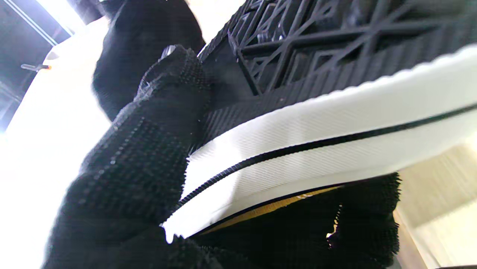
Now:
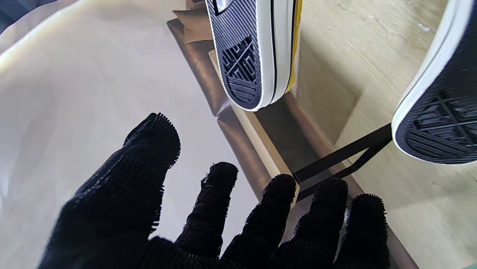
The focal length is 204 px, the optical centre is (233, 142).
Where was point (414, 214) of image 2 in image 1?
out of view
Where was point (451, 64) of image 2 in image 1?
moved
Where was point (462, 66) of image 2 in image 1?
moved
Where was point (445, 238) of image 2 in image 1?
out of view
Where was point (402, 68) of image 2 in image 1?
out of view
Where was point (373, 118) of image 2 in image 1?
out of view
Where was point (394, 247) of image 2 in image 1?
out of view
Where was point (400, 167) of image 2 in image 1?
out of view
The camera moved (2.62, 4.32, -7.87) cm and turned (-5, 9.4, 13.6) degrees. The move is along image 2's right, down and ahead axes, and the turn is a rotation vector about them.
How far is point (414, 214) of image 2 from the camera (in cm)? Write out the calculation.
In image 1: out of view, so can't triangulate
Estimated depth ≈ 30.1 cm
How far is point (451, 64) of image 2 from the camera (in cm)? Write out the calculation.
In image 1: it moved, so can't triangulate
Estimated depth ≈ 11.0 cm
